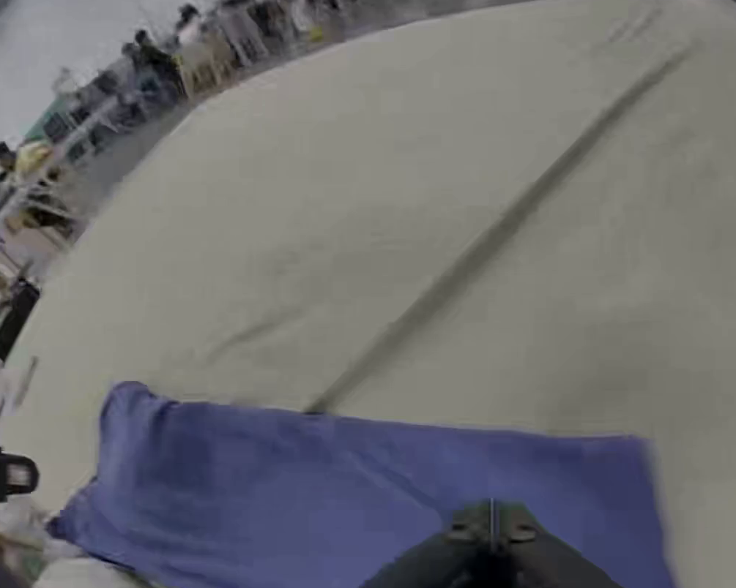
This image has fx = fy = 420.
spatial distance the surface at column 719, row 34 to the surface at column 489, row 412 ... 960 mm
the surface at column 188, row 355 distance from viewpoint ... 506 mm
nearer of the surface at column 719, row 34 and the surface at column 489, row 412 ... The surface at column 489, row 412
camera range to the surface at column 195, row 250 ... 678 mm
line length the surface at column 188, row 355 to the surface at column 274, row 194 ... 301 mm
the surface at column 559, row 261 depth ... 351 mm
